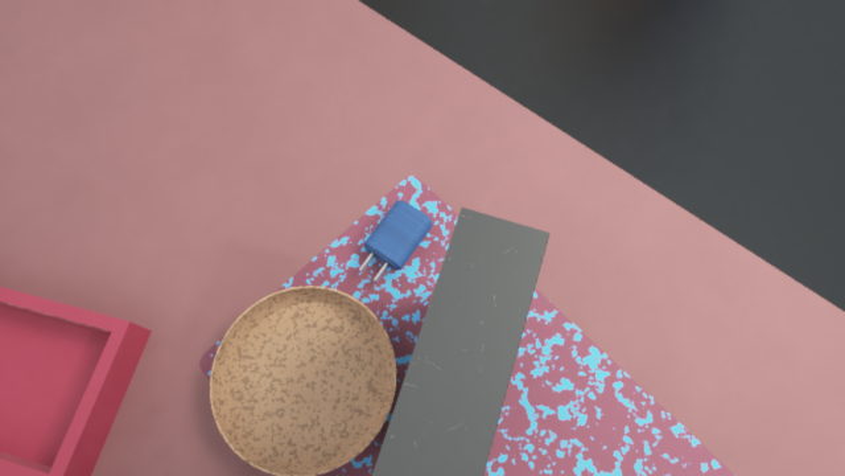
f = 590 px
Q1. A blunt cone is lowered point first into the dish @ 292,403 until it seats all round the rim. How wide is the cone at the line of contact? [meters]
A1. Around 0.12 metres

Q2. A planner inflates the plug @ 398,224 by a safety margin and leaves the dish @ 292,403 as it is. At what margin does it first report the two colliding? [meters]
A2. Around 0.02 metres

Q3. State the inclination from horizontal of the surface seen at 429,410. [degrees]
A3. Around 0 deg

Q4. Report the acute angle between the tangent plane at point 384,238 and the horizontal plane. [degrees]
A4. Around 1 deg

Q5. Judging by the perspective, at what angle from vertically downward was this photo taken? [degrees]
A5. Around 20 deg

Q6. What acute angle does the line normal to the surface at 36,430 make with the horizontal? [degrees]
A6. Around 90 deg

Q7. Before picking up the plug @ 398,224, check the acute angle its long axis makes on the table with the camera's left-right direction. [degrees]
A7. Around 55 deg

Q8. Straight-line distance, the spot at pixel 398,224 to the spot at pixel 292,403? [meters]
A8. Around 0.14 metres

